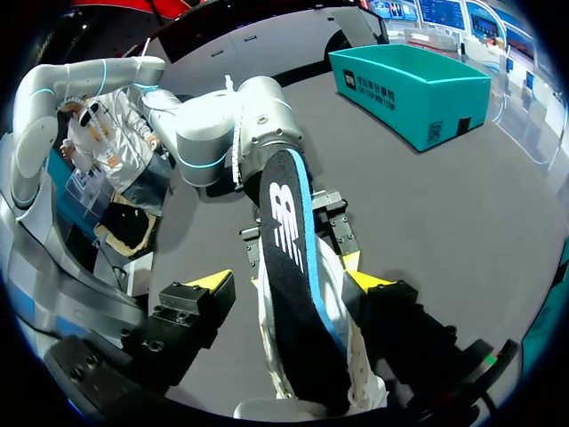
**Question:** How far apart, point to point, are the spot at pixel x=363, y=149 and the spot at pixel x=233, y=125?
[A] 14.3 cm [B] 5.2 cm [C] 23.9 cm [D] 8.6 cm
**Answer:** C

**Question:** How far apart, point to point, are the spot at pixel x=251, y=56 and the spot at pixel x=222, y=108?
[A] 112.6 cm [B] 224.1 cm
**Answer:** B

**Question:** How far apart, point to point, are the spot at pixel x=352, y=243 and the spot at pixel x=308, y=83?
[A] 71.2 cm [B] 140.7 cm [C] 100.1 cm [D] 197.6 cm
**Answer:** A

**Question:** Range to the spot at pixel x=222, y=108?
[A] 26.3 cm [B] 17.0 cm [C] 63.1 cm [D] 40.7 cm
**Answer:** A

